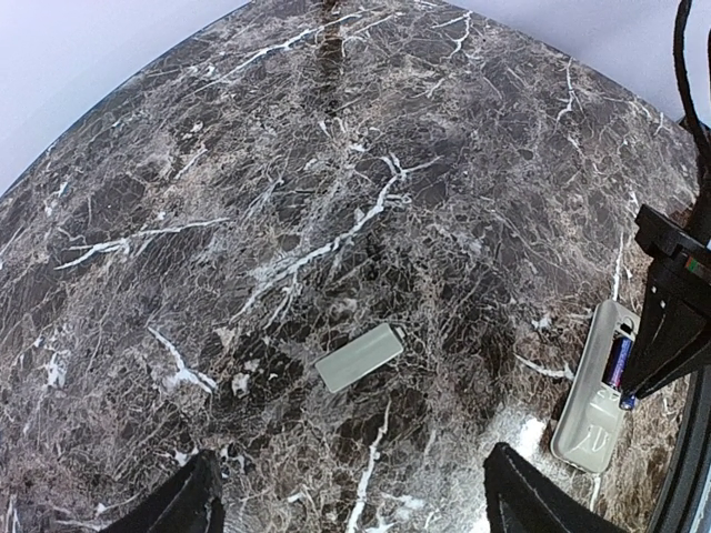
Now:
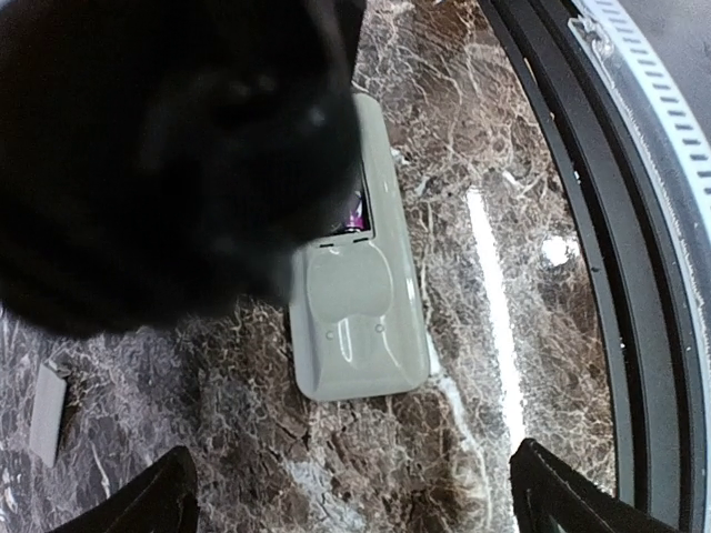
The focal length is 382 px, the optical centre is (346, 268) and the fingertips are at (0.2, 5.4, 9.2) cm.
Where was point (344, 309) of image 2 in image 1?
[600, 422]
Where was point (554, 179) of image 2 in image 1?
[680, 416]
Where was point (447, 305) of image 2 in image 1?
[616, 445]
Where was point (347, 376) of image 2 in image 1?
[583, 454]
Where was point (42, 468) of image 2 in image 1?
[317, 387]
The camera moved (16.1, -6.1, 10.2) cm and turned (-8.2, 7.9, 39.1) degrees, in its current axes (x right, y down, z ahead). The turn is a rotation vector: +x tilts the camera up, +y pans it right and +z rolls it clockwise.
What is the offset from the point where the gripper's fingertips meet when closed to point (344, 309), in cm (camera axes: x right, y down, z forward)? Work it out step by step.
In image 1: (600, 422)
Lens distortion: too large to triangulate
Depth ≈ 13.2 cm
Right of the camera = (x − centre x) × depth / focal length = (344 − 346) × 13.2 / 382 = -0.1 cm
Down from the camera = (y − centre y) × depth / focal length = (309 − 268) × 13.2 / 382 = 1.4 cm
From the fingertips = (right, down, depth) − fingertips = (-0.1, 1.4, 13.2) − (0.2, 5.4, 9.2) = (-0.3, -4.0, 4.0) cm
Between the fingers? no
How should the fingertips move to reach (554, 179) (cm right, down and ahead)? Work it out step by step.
In image 1: (680, 416)
Lens distortion: too large to triangulate
Depth ≈ 16.1 cm
Right of the camera ≈ 10.0 cm
Down from the camera ≈ -4.3 cm
From the fingertips = (right, down, depth) − fingertips = (10.0, -4.3, 16.1) − (0.2, 5.4, 9.2) = (9.8, -9.7, 6.9) cm
Between the fingers? no
